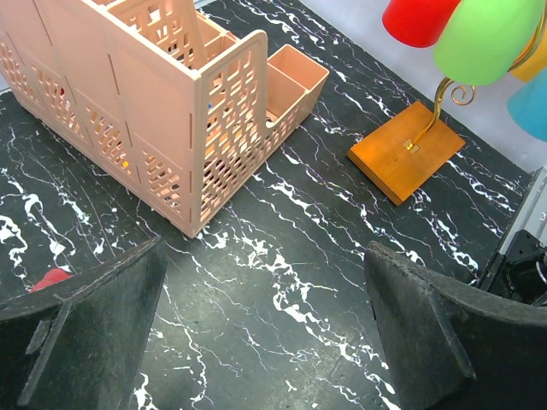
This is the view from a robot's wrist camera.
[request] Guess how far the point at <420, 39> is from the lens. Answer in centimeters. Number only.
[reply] 43
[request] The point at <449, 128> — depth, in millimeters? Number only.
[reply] 617
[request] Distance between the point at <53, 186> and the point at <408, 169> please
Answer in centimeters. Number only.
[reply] 53
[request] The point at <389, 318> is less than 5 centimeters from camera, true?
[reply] nope
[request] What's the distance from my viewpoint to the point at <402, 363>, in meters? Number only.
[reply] 0.11
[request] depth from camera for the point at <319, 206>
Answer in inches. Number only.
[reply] 20
